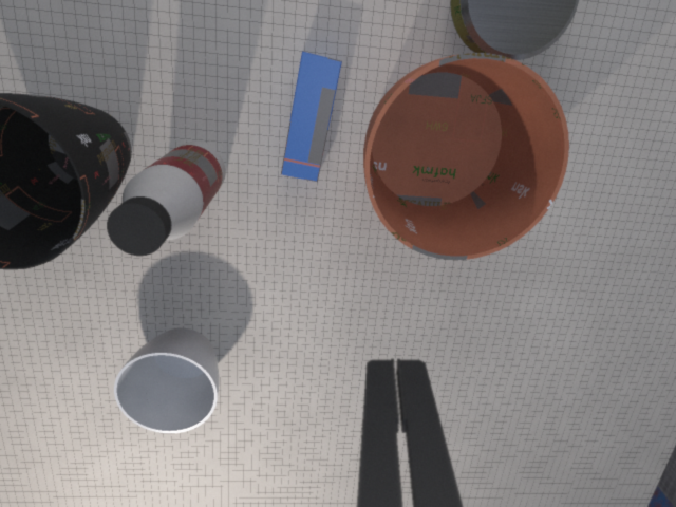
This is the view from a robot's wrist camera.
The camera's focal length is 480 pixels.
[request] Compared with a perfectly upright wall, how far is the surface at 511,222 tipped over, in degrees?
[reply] 4°
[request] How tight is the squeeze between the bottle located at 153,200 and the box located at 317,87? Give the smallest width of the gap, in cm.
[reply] 4.6 centimetres
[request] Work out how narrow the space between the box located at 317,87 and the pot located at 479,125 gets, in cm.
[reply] 2.9 centimetres
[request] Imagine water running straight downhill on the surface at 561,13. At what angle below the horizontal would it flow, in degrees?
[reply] 0°
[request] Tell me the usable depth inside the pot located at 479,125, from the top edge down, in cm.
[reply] 8.5 centimetres
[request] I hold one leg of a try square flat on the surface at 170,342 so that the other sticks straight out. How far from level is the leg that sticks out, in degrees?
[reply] 9°
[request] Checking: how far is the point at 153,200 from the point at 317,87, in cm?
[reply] 15.1 centimetres
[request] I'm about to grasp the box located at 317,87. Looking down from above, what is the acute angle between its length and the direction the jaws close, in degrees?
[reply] 77°
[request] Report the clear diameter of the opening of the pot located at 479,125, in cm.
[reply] 13.0 centimetres
